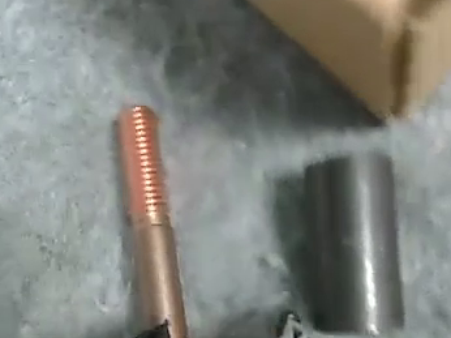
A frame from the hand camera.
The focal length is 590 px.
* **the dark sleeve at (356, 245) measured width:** 2.2 cm
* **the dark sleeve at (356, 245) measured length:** 3.5 cm
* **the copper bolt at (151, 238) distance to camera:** 13.6 cm
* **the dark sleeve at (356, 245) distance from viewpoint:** 11.7 cm
